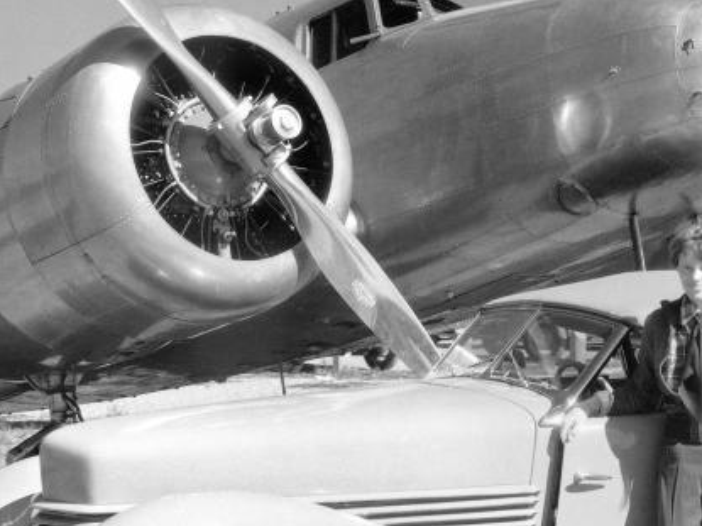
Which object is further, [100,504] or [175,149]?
[175,149]

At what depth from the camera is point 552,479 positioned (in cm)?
463

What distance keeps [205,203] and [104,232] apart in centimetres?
56

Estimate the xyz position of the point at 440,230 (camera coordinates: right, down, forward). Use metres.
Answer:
(0.51, -0.18, 8.31)

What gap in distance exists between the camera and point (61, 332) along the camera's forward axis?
752 cm

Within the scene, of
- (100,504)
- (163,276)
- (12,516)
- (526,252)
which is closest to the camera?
(100,504)

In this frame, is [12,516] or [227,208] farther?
[227,208]

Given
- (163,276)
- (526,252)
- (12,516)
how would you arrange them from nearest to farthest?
(12,516) < (163,276) < (526,252)

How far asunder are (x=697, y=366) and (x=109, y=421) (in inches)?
73.4

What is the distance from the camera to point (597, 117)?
7.55m

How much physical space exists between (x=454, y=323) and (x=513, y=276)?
1.36m

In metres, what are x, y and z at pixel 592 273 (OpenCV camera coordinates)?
(1.55, 0.06, 9.21)

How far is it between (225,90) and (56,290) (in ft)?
4.26

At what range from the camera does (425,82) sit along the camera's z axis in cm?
832

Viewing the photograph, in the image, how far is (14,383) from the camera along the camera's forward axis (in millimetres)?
9624

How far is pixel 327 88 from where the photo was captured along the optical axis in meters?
8.15

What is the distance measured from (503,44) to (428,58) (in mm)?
520

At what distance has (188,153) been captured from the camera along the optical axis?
7.31 metres

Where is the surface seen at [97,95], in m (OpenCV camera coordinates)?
(-1.21, -0.80, 7.09)

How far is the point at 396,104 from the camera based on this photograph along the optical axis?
8410 millimetres

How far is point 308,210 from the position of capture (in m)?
7.22

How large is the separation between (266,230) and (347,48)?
1902mm
